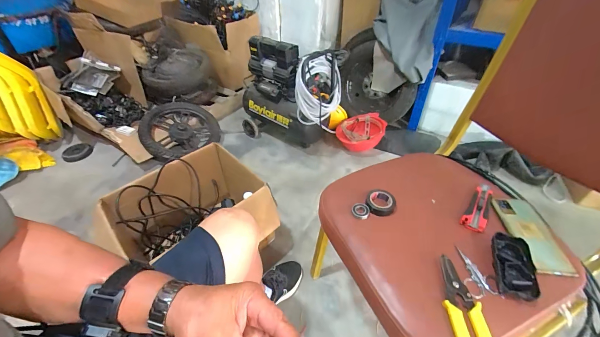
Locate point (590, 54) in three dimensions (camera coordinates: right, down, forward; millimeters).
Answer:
(686, -270, 628)

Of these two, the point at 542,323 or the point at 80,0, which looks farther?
the point at 80,0

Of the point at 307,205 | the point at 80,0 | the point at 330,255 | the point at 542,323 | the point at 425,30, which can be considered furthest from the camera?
the point at 80,0

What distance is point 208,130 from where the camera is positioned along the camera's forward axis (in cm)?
144.7

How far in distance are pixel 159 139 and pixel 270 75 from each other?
0.655m

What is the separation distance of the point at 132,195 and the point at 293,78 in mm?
777

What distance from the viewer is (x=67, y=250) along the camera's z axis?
28.7cm

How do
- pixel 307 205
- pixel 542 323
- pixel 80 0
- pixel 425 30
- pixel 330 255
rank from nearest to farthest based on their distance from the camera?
1. pixel 542 323
2. pixel 330 255
3. pixel 307 205
4. pixel 425 30
5. pixel 80 0

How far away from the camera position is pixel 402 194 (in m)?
0.572

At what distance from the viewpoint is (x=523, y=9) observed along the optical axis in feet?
1.841

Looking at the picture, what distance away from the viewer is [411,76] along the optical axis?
1321mm

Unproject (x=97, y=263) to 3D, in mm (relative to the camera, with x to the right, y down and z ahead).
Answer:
(-217, 102, 285)

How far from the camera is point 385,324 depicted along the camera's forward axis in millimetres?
423

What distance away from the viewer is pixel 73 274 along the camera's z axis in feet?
0.895

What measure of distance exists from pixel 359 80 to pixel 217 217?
128.4cm

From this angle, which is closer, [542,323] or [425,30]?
[542,323]

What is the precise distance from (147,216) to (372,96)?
4.031 feet

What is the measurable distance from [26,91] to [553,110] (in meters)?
2.081

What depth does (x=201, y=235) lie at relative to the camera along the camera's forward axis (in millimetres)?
460

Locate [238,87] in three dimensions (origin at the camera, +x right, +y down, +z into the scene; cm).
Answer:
(-37.9, -50.0, 165.0)

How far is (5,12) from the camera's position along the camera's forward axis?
4.296ft

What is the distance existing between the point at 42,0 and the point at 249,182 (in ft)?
4.936

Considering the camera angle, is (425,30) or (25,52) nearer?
(425,30)
